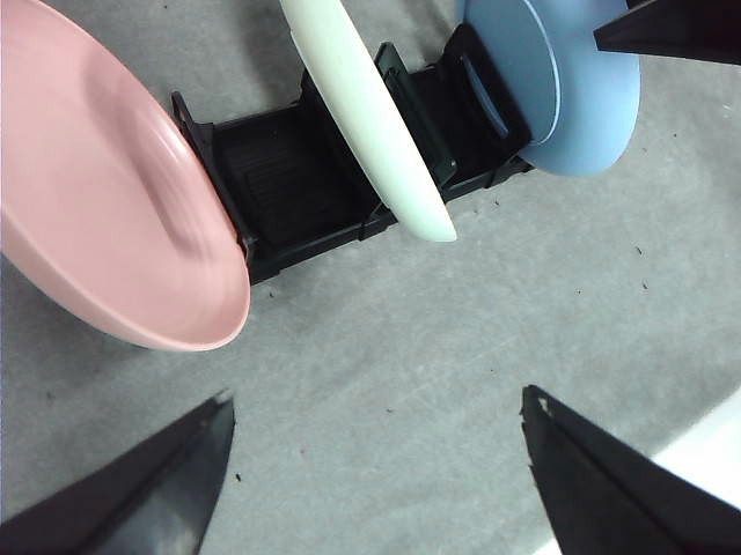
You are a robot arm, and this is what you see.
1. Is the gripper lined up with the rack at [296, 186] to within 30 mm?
No.
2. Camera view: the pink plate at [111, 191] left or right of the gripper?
Left.
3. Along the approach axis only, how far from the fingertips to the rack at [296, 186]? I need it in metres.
0.299 m.
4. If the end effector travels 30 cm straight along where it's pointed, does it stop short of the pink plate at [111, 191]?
No.
